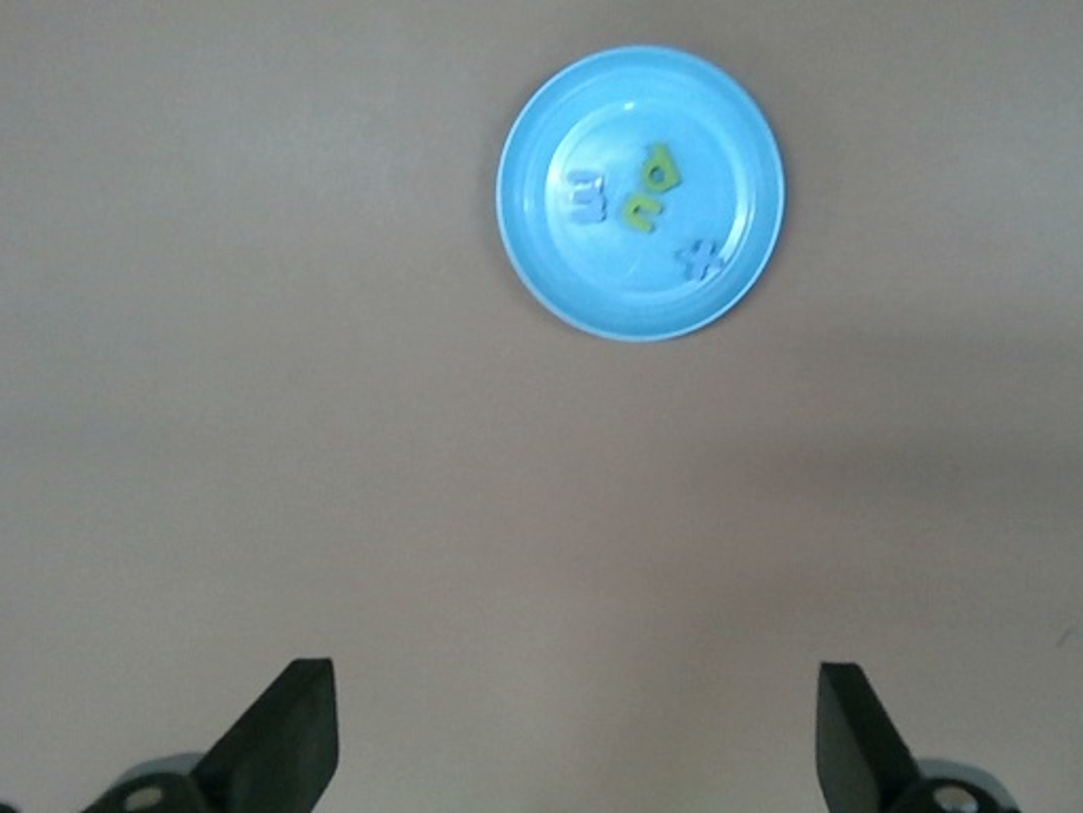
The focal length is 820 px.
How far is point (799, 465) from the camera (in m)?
0.629
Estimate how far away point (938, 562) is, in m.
0.642
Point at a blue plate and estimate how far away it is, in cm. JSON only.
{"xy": [642, 178], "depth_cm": 58.0}
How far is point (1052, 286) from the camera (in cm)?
59.5
